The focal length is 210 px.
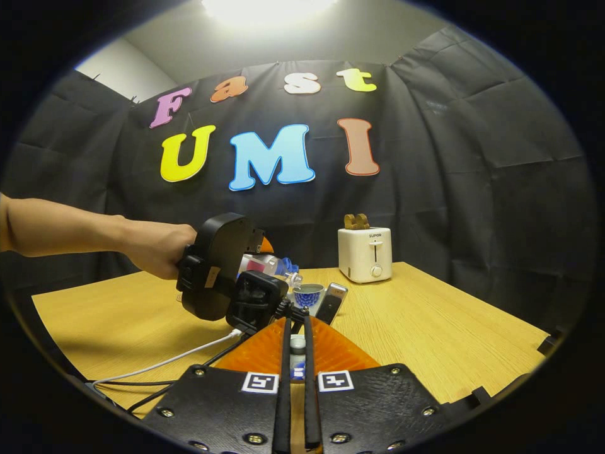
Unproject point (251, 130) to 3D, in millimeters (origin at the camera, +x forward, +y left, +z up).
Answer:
(780, 219, 487)

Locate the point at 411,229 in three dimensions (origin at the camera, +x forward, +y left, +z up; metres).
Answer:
(0.746, -0.450, -0.008)

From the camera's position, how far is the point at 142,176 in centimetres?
75.4

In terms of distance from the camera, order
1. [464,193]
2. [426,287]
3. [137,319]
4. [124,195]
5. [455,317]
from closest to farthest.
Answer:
[455,317] < [137,319] < [426,287] < [464,193] < [124,195]

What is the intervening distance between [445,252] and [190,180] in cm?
110.8

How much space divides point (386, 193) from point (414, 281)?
43.9 centimetres

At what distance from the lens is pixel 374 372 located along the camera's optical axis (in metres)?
0.060

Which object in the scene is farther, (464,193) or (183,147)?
(183,147)

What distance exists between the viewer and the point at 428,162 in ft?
2.318

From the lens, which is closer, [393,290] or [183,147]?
[393,290]

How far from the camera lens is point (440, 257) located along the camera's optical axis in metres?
0.652

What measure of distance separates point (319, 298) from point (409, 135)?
2.907 ft

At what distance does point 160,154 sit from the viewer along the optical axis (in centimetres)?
76.8

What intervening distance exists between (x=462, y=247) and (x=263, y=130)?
3.167 feet

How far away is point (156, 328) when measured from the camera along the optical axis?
25.7cm

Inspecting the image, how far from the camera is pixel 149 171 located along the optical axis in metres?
0.759

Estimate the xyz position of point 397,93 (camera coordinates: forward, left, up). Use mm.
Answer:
(760, -515, 810)

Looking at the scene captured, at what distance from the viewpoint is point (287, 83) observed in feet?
2.647

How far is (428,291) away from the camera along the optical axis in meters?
0.394

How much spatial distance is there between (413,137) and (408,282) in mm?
721

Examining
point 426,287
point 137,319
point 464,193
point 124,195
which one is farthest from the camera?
point 124,195

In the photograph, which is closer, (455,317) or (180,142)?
(455,317)

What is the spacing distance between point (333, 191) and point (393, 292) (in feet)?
1.607
